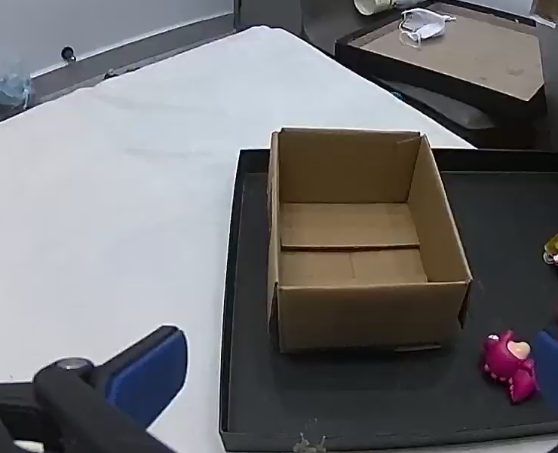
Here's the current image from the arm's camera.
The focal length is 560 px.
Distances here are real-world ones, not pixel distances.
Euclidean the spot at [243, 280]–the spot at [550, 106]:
55.0 centimetres.
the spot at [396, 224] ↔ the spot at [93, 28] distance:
147.2 centimetres.
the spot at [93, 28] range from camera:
168.8 centimetres.
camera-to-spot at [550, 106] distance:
77.0 centimetres.
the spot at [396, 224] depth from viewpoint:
58.6 centimetres.
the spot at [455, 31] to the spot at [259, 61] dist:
44.7 centimetres.
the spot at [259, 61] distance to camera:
87.1 centimetres.
